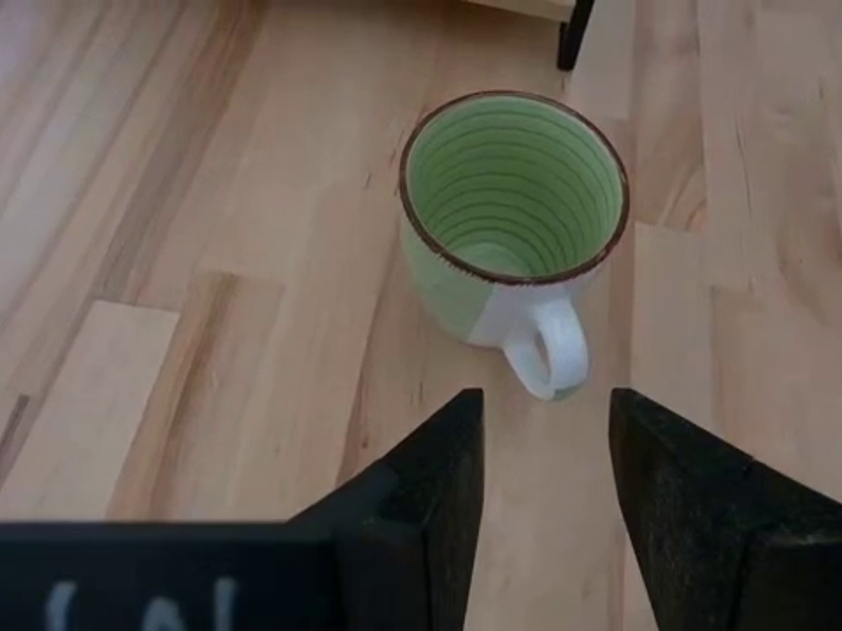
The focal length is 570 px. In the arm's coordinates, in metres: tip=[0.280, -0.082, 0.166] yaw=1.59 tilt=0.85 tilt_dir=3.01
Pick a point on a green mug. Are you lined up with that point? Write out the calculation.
Green mug: at (509, 202)
Spot straight below the gripper: (462, 537)
Error right in the picture ≈ 0.010 m
Error up in the picture ≈ 0.141 m
Picture right, in the arm's axes = (cos(yaw), sin(yaw)) = (cos(1.59), sin(1.59)) = (-0.019, 1.000)
Picture up, in the arm's axes = (-sin(yaw), cos(yaw)) = (-1.000, -0.019)
Move = error right × picture right + error up × picture up = 0.010 × (-0.019, 1.000) + 0.141 × (-1.000, -0.019) = (-0.141, 0.007) m
New position = tip + move = (0.280, -0.082) + (-0.141, 0.007) = (0.139, -0.075) m
Length of the move = √((-0.141)² + 0.007²) = 0.141 m
Lined up (within 0.02 m)? 0.141 ≥ 0.02, so no
